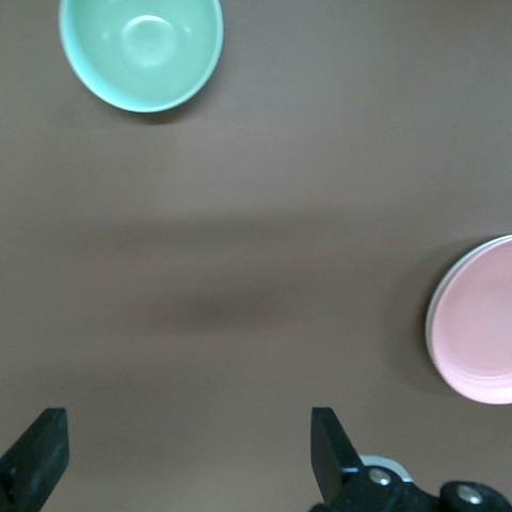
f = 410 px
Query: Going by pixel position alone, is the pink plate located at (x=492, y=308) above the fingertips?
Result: yes
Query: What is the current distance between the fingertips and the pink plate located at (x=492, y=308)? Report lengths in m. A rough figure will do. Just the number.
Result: 0.44
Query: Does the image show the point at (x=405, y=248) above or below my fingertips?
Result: above
